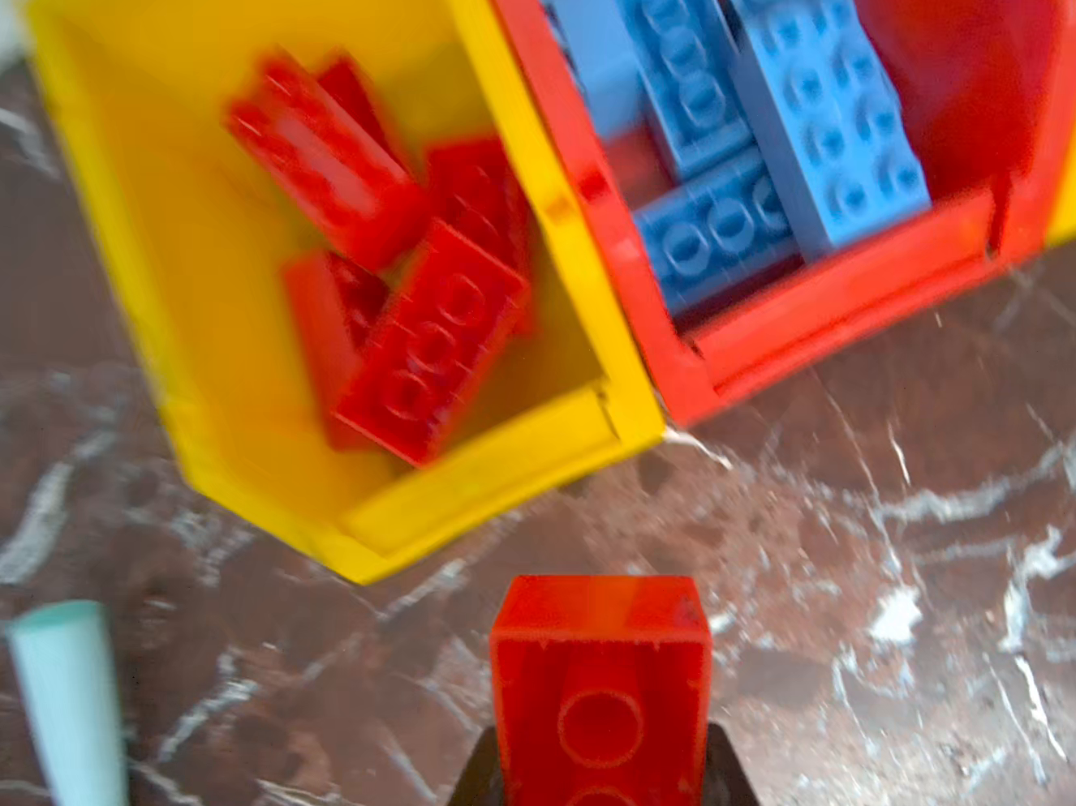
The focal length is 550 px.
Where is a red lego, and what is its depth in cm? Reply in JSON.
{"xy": [600, 645], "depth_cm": 7.6}
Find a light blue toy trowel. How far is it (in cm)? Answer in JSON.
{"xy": [59, 641], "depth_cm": 20.6}
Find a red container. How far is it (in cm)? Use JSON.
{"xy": [984, 33], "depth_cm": 14.0}
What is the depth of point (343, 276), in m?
0.187
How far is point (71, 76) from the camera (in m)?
0.150
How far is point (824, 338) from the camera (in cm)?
16.5
